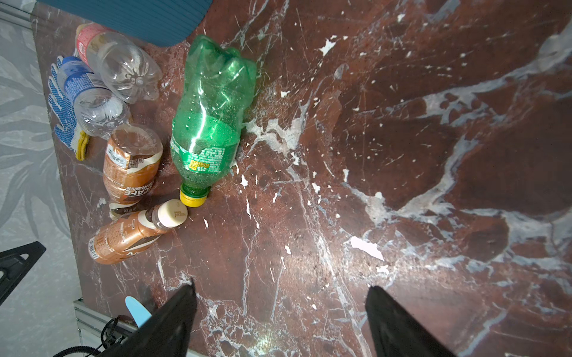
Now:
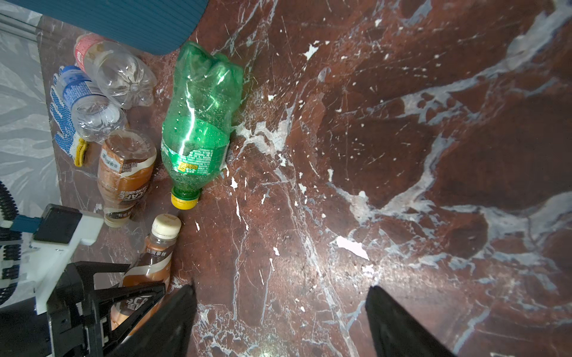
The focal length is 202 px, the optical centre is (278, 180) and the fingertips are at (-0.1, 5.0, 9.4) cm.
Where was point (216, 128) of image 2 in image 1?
[229, 126]
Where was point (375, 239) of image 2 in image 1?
[391, 240]
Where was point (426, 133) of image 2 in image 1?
[448, 134]
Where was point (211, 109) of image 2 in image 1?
[225, 107]
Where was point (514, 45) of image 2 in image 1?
[546, 46]
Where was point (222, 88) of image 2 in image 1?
[236, 85]
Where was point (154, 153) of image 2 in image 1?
[160, 149]
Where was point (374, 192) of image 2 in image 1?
[391, 193]
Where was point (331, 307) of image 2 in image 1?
[344, 305]
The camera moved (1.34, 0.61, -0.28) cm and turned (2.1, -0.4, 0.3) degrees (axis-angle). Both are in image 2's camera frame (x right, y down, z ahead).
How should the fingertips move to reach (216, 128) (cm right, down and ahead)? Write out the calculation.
Match in image 1: (229, 126)
Lens distortion: small
Without the rotation = (229, 126) rotated by (-2.1, 0.4, -0.3) degrees = (231, 134)
Disparity in x = 231 − 216 = 15 px
Pixels from centre = 231 − 278 = -47 px
Depth = (focal length × move right − pixels from centre × move ahead) / disparity = (202 × 1.34 − (-47) × (-0.28)) / 15 = (270.68 − 13.16) / 15 = 257.52 / 15 = 17.2 cm
Right of the camera ≈ -5.2 cm
Down from the camera ≈ -4.2 cm
Offset = (right, down, depth) − fingertips = (-5.2, -4.2, 17.2) − (-0.1, 5.0, 9.4) = (-5.1, -9.2, 7.8) cm
Between the fingers? no
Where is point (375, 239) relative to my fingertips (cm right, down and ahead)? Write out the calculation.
Match in image 1: (391, 240)
Lens distortion: small
Without the rotation = (391, 240) rotated by (-2.1, 0.4, -0.3) degrees = (395, 248)
Disparity in x = 395 − 375 = 20 px
Pixels from centre = 395 − 278 = 117 px
Depth = (focal length × move right − pixels from centre × move ahead) / disparity = (202 × 1.34 − 117 × (-0.28)) / 20 = (270.68 − (-32.76)) / 20 = 303.44 / 20 = 15.2 cm
Right of the camera ≈ 7.4 cm
Down from the camera ≈ 4.2 cm
Offset = (right, down, depth) − fingertips = (7.4, 4.2, 15.2) − (-0.1, 5.0, 9.4) = (7.5, -0.8, 5.8) cm
Between the fingers? no
